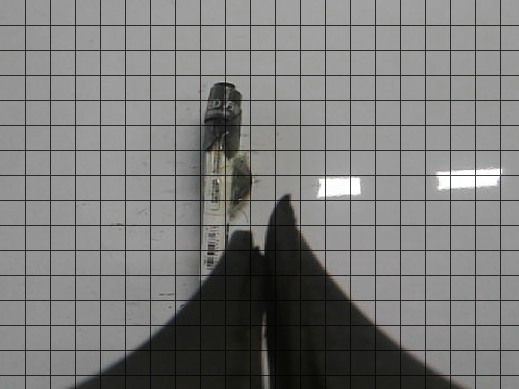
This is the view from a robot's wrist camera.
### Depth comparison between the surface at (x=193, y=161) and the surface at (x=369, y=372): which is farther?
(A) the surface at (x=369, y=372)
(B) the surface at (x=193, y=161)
(B) the surface at (x=193, y=161)

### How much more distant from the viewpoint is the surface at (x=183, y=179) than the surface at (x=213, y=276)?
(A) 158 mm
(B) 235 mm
(B) 235 mm

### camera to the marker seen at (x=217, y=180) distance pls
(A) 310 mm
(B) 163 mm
(A) 310 mm

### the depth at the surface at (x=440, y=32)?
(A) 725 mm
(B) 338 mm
(B) 338 mm

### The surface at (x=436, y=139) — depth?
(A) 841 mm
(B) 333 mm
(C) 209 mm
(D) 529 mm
(B) 333 mm

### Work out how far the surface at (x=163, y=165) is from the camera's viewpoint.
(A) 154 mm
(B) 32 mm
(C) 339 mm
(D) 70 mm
(C) 339 mm

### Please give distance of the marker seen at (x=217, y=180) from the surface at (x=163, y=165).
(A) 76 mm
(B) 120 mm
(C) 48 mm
(C) 48 mm

